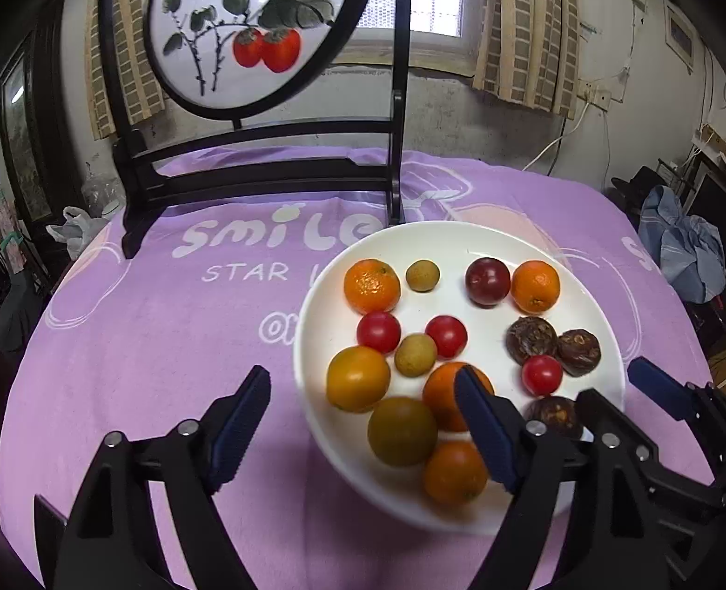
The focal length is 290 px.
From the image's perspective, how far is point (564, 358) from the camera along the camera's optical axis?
178 mm

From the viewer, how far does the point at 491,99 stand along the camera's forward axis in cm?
69.0

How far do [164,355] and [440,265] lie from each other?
0.254 metres

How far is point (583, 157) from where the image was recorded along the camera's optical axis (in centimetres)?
75.7

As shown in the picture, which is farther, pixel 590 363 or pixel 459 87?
pixel 459 87

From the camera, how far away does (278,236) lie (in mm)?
283

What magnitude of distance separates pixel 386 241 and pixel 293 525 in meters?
0.227

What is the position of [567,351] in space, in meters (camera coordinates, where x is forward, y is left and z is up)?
(0.177, -0.158, -0.043)

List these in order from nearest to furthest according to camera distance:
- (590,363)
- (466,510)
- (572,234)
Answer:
(466,510) → (590,363) → (572,234)

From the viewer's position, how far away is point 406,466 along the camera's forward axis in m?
0.134

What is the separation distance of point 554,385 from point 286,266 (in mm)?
237

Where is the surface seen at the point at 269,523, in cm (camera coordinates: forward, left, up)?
(12.3, 5.6, -13.6)

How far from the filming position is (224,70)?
19.8 cm

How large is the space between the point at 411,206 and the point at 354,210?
0.235 ft

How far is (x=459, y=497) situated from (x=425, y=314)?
0.143m

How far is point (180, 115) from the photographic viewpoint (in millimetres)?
708

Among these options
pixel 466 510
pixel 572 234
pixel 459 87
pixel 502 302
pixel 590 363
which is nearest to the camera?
pixel 466 510

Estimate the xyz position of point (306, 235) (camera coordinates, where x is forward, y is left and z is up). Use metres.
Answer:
(0.282, 0.057, 0.060)

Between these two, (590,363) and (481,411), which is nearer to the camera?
(481,411)

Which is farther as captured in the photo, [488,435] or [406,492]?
[406,492]

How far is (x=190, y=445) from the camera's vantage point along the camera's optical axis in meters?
0.063

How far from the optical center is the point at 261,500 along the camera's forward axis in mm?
132

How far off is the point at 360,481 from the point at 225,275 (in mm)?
211
